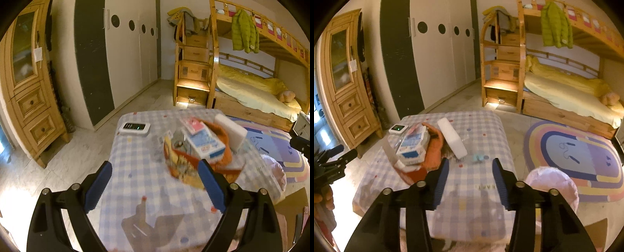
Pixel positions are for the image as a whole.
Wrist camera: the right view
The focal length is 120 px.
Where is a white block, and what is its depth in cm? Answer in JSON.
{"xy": [453, 139], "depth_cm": 25.6}
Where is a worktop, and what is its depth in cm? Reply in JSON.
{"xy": [478, 135], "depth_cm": 38.7}
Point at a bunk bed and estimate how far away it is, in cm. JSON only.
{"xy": [566, 91], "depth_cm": 99.7}
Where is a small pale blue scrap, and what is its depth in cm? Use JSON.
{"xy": [478, 158], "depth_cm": 31.2}
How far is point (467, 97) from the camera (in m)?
1.809
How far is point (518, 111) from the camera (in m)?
1.305
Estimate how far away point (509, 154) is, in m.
0.343
